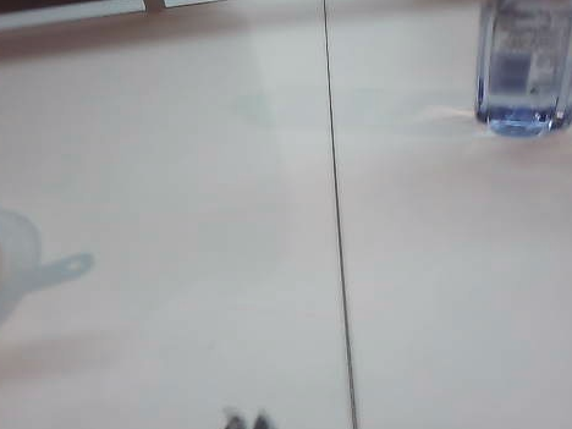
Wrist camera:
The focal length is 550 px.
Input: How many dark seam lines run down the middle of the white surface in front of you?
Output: There is one dark seam line.
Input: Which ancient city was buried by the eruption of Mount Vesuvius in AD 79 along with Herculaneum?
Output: Pompeii was buried along with Herculaneum.
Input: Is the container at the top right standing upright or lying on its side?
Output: Standing upright
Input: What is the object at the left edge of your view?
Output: A pale, translucent, rounded item with a handle
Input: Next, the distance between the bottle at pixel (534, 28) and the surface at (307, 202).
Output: 16.5 centimetres
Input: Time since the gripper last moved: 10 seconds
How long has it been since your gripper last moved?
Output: It has been 10 seconds since my gripper last moved.
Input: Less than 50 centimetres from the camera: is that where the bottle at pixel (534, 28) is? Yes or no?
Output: yes
